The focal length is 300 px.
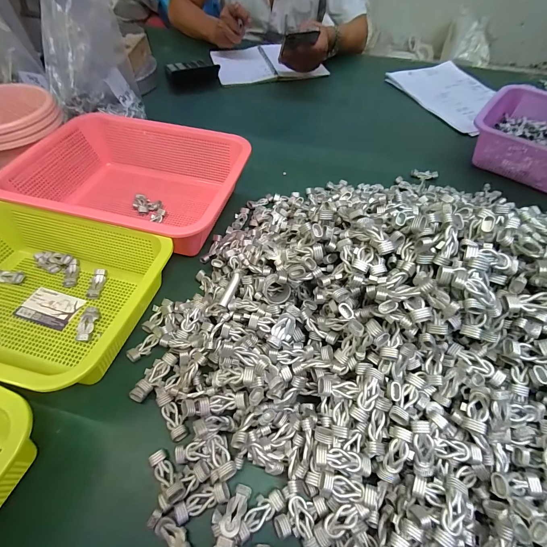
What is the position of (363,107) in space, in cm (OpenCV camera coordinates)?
(20.8, -38.2, 69.7)

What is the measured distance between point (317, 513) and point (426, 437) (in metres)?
0.110

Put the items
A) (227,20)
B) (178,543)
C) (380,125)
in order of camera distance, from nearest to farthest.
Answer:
1. (178,543)
2. (380,125)
3. (227,20)

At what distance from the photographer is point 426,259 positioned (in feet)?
0.867

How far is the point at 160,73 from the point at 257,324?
0.740 m

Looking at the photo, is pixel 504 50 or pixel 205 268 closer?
pixel 205 268

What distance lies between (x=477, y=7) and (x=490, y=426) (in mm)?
1833

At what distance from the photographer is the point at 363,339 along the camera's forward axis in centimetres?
26.9

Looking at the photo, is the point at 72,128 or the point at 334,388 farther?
the point at 72,128

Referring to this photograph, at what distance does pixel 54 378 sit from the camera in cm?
24.1

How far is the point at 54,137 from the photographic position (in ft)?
1.515

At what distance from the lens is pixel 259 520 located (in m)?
0.248

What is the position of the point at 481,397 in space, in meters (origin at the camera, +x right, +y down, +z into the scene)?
(0.173, 0.103, 0.251)

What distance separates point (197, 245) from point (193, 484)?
267mm

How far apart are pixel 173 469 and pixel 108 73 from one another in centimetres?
64.7

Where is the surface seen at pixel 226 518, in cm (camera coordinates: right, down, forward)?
(-3.8, 19.5, 24.1)

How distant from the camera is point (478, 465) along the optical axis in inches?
9.43

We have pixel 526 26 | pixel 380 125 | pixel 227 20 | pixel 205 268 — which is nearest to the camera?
pixel 205 268

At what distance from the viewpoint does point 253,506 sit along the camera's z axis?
0.838ft

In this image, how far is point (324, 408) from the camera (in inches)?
10.63

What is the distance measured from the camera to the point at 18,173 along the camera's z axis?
41.3cm

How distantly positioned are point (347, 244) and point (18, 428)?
11.97 inches

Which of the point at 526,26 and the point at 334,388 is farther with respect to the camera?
the point at 526,26
